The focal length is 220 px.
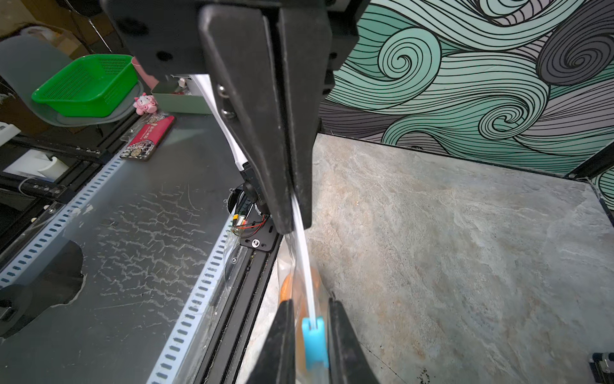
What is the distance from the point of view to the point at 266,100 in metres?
0.078

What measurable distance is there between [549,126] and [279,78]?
742 mm

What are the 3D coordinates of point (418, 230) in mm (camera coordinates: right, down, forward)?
(233, 83, 475)

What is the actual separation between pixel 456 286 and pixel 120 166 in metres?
0.833

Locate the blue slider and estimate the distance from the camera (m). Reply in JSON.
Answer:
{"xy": [313, 342], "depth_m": 0.079}

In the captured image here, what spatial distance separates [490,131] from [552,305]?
384 mm

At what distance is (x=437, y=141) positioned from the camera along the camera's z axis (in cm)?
62.5

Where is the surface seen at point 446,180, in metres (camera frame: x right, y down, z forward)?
(0.341, -0.024, 0.550)

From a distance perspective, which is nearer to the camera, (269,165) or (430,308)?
(269,165)

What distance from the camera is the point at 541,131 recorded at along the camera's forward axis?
0.534m

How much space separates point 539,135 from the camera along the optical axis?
54.2cm

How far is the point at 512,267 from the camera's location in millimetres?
431

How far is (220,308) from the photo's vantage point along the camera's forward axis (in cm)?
39.0

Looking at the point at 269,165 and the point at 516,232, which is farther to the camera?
the point at 516,232

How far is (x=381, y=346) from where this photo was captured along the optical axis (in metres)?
0.362

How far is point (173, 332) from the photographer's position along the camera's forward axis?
0.368 m

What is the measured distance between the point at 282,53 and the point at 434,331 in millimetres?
460

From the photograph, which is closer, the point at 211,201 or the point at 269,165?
the point at 269,165
